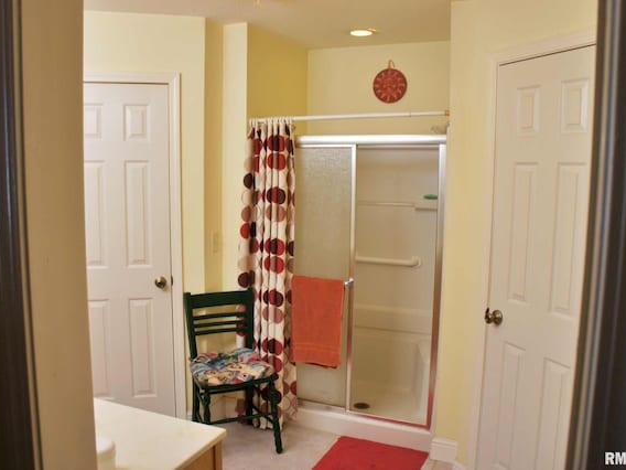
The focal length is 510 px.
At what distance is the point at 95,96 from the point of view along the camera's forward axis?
3012mm

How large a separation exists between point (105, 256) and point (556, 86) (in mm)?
2562

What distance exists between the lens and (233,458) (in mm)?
2873

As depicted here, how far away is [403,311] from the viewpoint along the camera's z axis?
3.79 metres

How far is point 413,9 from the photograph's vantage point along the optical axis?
112 inches

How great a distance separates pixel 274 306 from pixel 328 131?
4.75 ft

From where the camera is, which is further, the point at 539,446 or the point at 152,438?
the point at 539,446

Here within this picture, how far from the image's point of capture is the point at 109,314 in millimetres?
3126

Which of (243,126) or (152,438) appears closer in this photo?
(152,438)

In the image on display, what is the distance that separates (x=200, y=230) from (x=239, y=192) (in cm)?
36

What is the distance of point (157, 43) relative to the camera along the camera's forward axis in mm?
3018

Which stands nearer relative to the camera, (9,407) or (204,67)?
(9,407)

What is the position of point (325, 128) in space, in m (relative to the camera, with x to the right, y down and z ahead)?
(0.09, -0.80, 3.87)

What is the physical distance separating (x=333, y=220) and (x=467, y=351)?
1.12 metres

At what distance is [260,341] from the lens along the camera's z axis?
3.20m

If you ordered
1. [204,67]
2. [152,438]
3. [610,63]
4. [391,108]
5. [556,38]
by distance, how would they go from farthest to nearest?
[391,108] → [204,67] → [556,38] → [152,438] → [610,63]

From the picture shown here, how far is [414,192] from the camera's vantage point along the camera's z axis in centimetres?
378

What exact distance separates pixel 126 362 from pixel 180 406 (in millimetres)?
436

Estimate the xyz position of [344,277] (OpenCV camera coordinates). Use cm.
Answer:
(19, 26, 320)

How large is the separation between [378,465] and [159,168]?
213 centimetres

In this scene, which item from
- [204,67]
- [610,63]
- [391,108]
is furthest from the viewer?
[391,108]

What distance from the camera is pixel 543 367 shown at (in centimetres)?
215

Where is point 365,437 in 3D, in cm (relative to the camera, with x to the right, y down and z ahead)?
(32, 123, 314)
